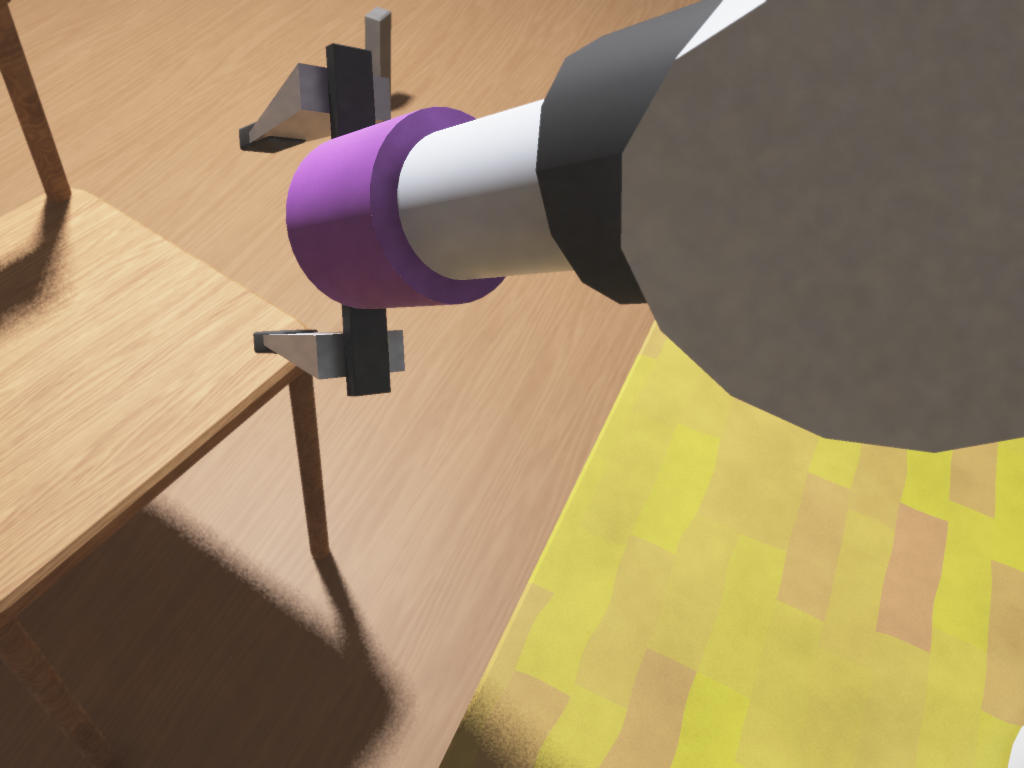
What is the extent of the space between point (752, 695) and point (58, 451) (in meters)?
0.70

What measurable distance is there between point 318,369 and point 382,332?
27 mm

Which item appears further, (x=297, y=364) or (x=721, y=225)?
(x=297, y=364)

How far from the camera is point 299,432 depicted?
1.05m

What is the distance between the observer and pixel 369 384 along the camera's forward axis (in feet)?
1.00

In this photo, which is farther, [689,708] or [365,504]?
[365,504]

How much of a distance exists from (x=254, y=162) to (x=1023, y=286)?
1905 millimetres

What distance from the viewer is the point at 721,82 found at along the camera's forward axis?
126 millimetres

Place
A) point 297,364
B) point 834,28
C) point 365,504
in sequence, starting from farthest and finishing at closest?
point 365,504, point 297,364, point 834,28

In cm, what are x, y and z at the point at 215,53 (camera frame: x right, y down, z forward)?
(-72.6, -80.9, 211.7)

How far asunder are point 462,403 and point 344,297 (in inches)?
47.87

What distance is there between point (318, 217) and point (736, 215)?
161 millimetres

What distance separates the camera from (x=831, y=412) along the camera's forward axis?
15.7cm

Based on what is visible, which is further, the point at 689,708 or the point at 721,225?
the point at 689,708

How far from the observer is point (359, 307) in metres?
0.30

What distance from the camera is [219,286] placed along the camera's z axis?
981 millimetres

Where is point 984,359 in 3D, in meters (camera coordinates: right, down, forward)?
(0.074, -0.004, 0.136)

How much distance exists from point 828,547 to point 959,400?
0.980 ft

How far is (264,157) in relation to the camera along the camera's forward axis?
73.92 inches

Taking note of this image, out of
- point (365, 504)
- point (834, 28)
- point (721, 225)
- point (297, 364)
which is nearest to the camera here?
point (834, 28)

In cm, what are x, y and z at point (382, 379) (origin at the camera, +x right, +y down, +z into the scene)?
(-4.6, -0.2, 31.0)

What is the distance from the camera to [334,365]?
30.3 cm

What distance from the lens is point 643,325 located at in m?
1.68
